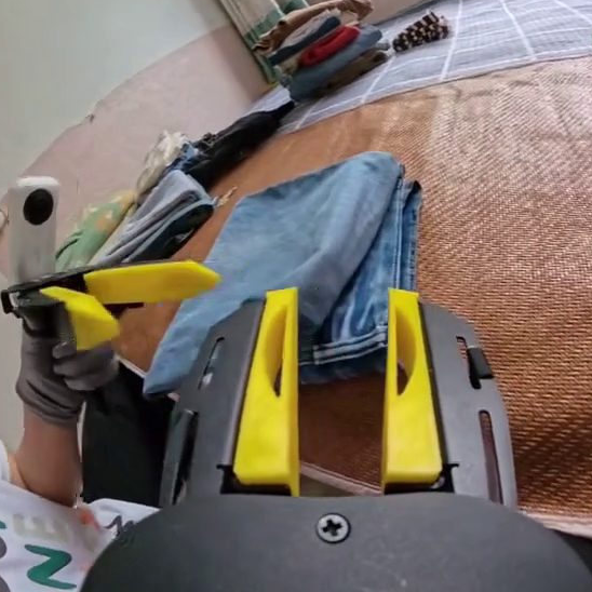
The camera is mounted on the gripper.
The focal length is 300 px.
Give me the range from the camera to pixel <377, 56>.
The depth is 113.6 centimeters.

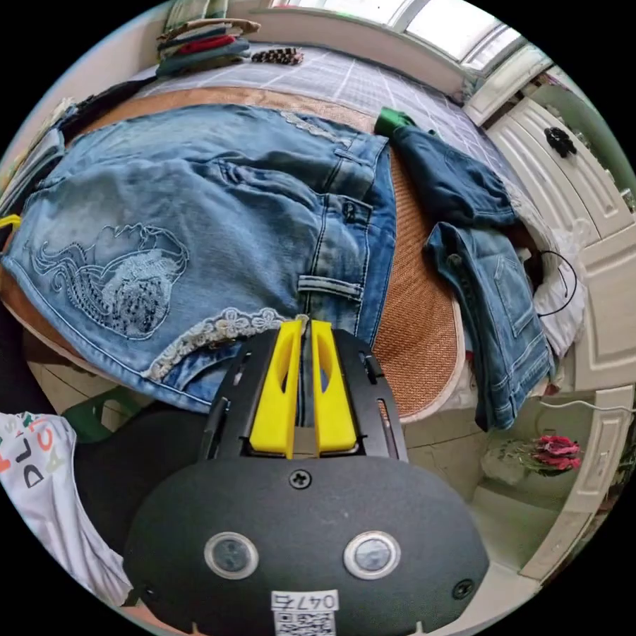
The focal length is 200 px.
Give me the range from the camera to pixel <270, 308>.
The depth is 26.1 centimeters.

